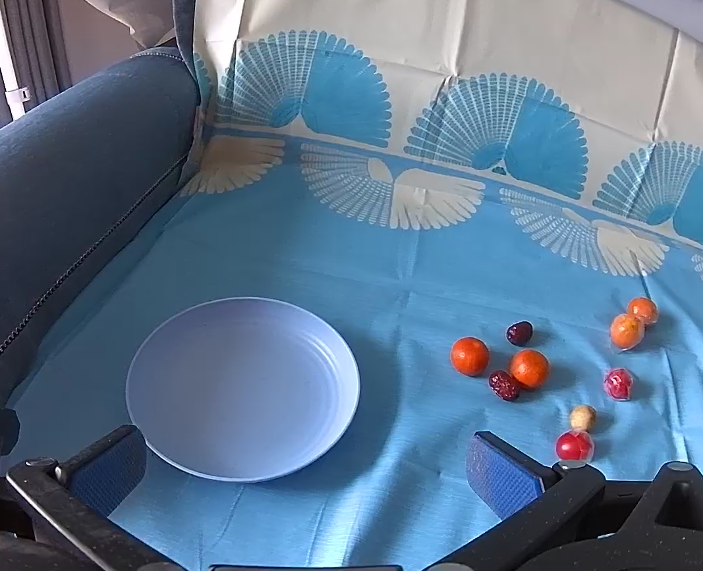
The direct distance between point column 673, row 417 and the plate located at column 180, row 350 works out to 0.48 meters.
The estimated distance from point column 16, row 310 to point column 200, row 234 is 0.24 meters.
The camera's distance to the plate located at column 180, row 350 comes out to 0.41 meters.
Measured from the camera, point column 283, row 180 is 0.66 meters away.
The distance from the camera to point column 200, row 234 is 0.55 meters.
